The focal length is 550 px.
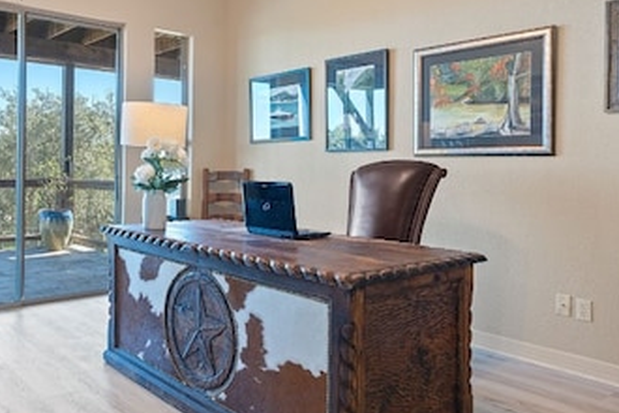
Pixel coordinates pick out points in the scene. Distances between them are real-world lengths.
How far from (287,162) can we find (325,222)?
0.64m

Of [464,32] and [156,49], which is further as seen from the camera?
[156,49]

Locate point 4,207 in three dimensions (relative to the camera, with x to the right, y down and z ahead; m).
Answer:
(-2.35, 0.01, 3.95)

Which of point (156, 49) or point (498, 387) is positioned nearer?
point (498, 387)

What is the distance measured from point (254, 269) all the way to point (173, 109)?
2.41 m

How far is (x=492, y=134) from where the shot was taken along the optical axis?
11.5ft

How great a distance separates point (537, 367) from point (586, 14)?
1915 mm

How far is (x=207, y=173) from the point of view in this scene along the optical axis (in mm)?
5098

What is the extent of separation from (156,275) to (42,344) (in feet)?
3.91

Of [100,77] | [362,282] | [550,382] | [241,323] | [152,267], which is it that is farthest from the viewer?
[100,77]

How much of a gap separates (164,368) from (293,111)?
263 centimetres

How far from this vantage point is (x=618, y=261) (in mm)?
3107

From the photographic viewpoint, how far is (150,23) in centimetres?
463

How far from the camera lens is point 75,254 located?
445 cm

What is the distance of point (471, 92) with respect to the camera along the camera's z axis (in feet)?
11.7

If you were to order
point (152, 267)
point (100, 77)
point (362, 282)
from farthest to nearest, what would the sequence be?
1. point (100, 77)
2. point (152, 267)
3. point (362, 282)

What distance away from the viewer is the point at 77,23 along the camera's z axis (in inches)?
166

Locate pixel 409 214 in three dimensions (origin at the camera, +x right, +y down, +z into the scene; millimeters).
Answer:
(518, 37, 3156)

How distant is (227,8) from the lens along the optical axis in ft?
17.1

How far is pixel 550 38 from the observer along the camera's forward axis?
10.6ft

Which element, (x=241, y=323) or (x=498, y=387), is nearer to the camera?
(x=241, y=323)

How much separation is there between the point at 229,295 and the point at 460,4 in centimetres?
246

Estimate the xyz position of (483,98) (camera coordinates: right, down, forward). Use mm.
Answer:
(1011, -660, 3515)
